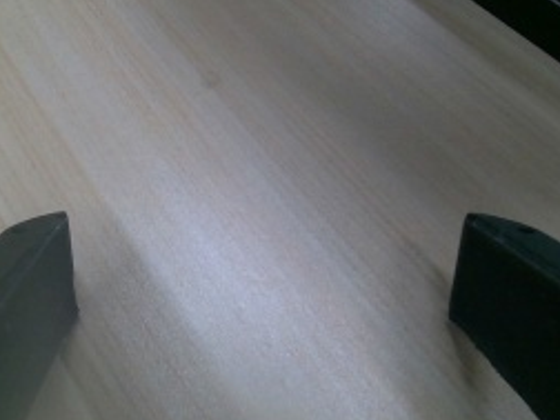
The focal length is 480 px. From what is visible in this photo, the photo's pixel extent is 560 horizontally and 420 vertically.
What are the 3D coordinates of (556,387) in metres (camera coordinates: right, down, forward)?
(0.037, 0.024, 0.070)

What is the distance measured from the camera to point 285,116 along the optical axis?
128 mm

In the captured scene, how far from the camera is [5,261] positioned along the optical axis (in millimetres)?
67

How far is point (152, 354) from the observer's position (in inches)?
3.76

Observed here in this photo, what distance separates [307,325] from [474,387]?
0.111ft

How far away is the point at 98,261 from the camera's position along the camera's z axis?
10.4 centimetres

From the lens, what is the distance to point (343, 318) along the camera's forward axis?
103 mm

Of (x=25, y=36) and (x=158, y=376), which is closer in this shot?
(x=158, y=376)

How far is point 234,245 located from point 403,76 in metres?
0.07

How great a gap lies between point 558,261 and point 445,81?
0.253 feet

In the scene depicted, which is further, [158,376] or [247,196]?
[247,196]

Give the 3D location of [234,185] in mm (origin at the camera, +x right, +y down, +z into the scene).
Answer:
(-11, -6, 116)

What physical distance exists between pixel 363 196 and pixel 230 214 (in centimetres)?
3.2

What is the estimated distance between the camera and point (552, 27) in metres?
0.14

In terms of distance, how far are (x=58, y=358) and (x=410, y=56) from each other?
0.12 metres

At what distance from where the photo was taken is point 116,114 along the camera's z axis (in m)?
0.12

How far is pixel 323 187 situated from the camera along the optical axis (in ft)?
0.39

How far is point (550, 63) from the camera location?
144mm

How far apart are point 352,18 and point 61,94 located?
8.7 centimetres

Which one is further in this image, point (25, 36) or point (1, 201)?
point (25, 36)

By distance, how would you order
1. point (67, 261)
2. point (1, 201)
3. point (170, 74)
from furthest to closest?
point (170, 74) → point (1, 201) → point (67, 261)

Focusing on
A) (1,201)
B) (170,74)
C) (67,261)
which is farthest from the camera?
(170,74)

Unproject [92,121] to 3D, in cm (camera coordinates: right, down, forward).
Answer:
(-4.9, -2.4, 12.2)
